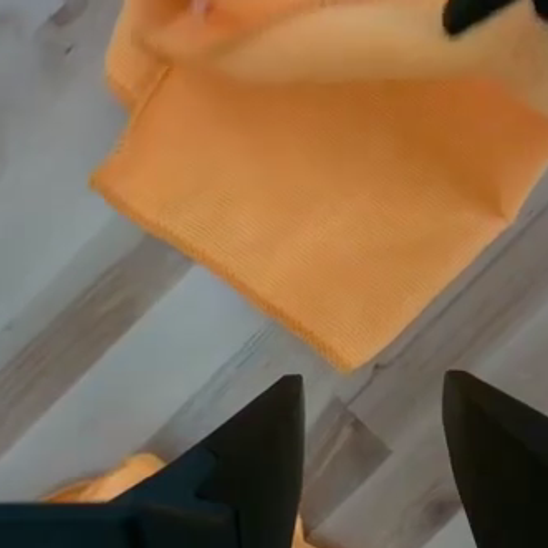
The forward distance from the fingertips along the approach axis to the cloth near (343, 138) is 161mm.
